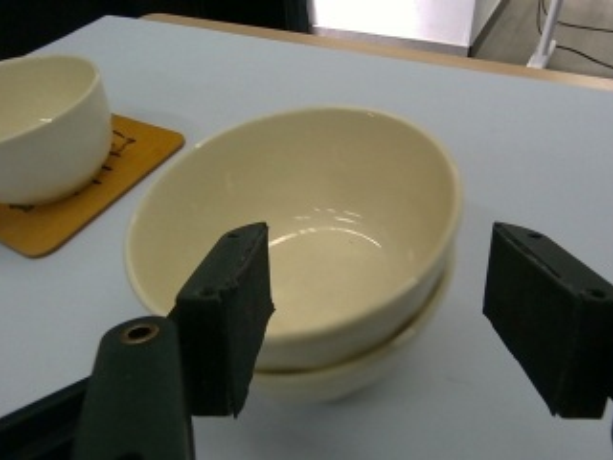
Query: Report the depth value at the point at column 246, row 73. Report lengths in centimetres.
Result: 43.2
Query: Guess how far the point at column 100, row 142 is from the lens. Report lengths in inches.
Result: 11.9
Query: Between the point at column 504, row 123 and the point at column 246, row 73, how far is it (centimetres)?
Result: 25.7
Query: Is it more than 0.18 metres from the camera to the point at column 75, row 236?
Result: Yes
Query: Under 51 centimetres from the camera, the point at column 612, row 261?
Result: Yes
